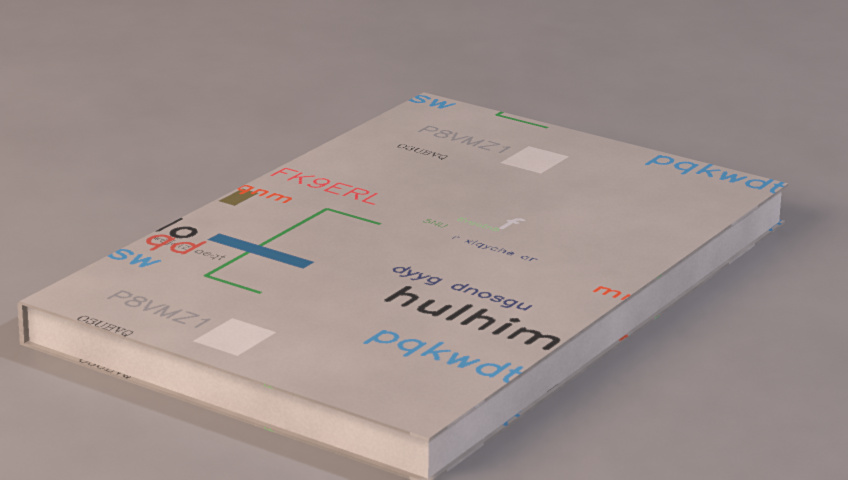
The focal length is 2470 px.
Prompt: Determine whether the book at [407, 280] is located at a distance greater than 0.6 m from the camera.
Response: yes

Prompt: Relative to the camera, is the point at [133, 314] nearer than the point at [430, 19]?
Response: yes

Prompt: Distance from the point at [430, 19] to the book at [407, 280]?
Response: approximately 0.313 m

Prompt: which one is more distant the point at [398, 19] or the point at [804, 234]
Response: the point at [398, 19]

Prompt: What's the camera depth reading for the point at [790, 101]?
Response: approximately 1.029 m

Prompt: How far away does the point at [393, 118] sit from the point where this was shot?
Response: approximately 0.961 m

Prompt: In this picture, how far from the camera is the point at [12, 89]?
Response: approximately 1.030 m

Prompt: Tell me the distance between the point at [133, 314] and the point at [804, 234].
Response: approximately 0.257 m

